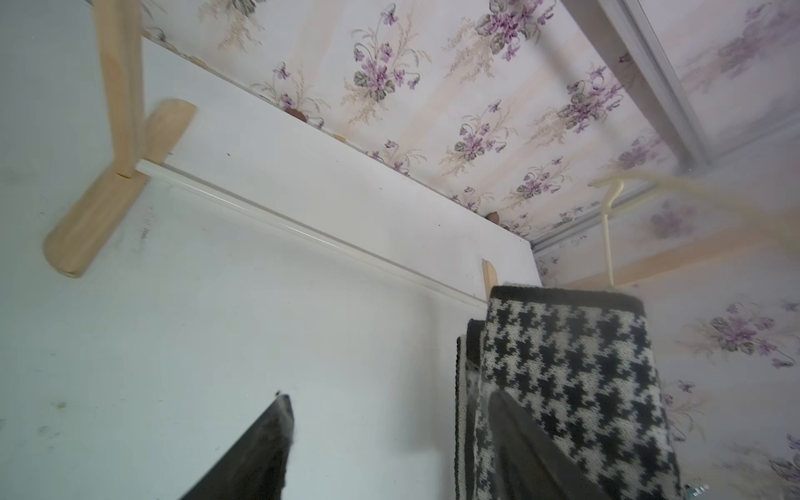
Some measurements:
How much left-right adjustment before the fingers are lined up with the scarf at (563, 356)? [inches]
Answer:
right by 5.6
In this picture, how far from the camera is the scarf at (563, 356)? [inches]
Answer:
9.3
